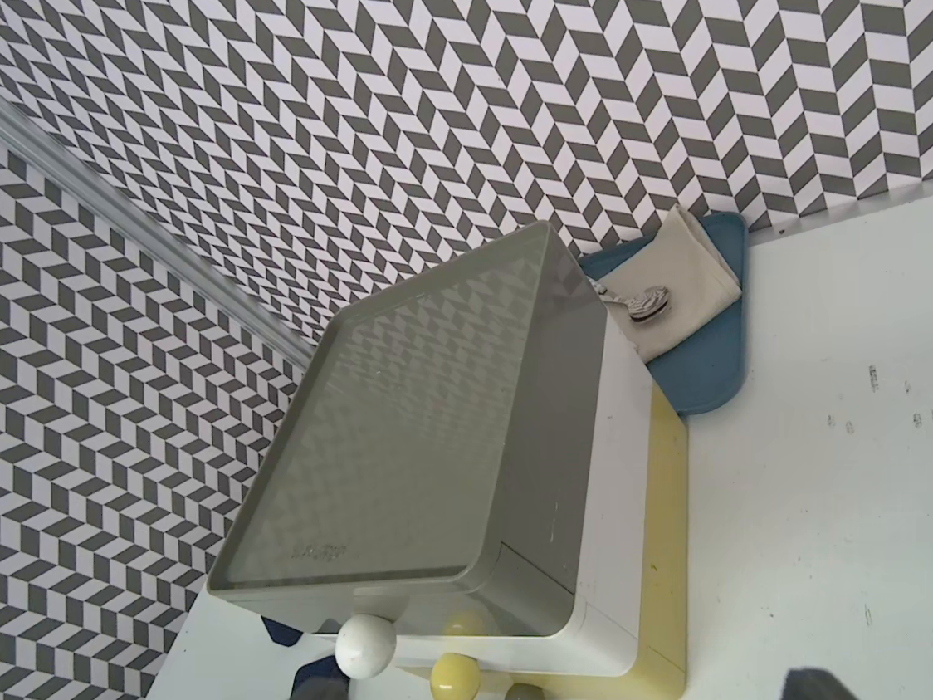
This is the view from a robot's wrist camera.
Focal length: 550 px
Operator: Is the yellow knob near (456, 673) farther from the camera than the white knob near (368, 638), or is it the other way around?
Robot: the yellow knob
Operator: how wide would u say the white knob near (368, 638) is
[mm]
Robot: 28 mm
